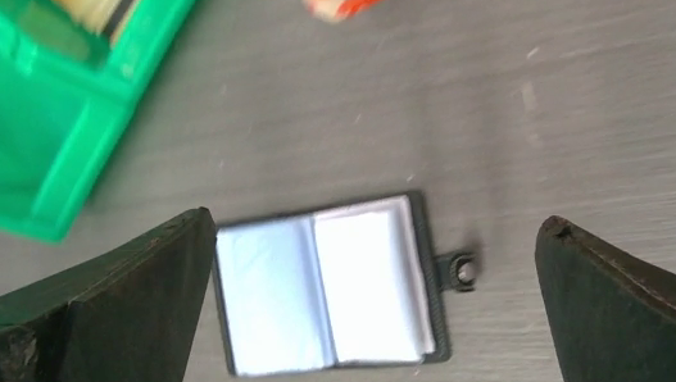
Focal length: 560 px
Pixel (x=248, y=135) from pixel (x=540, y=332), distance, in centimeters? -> 22.6 centimeters.
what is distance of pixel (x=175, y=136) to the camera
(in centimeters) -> 41.2 centimeters.
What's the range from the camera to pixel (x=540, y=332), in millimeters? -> 314 millimeters.
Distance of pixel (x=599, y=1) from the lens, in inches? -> 11.6 inches.
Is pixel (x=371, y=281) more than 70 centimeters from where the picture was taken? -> Nope.
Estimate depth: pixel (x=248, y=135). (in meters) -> 0.387 meters.
